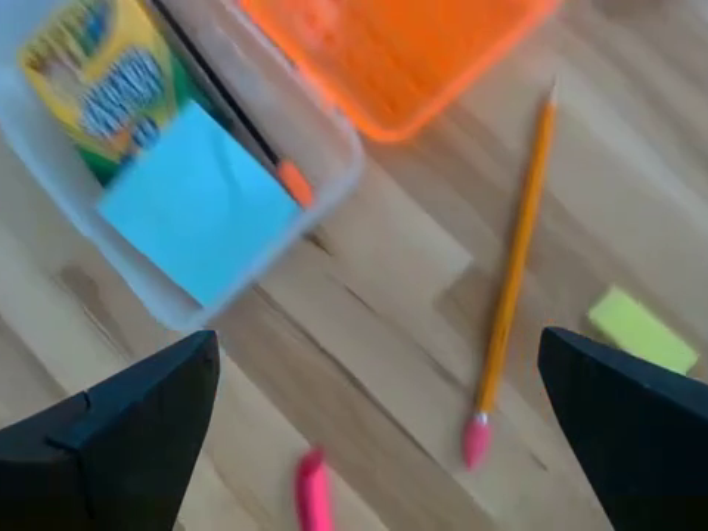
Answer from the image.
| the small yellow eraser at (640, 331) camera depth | 241 mm |
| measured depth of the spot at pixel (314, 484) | 254 mm |
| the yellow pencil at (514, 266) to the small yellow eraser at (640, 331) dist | 70 mm |
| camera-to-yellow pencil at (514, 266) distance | 244 mm |
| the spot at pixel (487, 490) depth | 248 mm |
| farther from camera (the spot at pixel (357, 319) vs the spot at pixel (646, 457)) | the spot at pixel (357, 319) |
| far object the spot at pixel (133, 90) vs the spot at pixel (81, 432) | the spot at pixel (133, 90) |
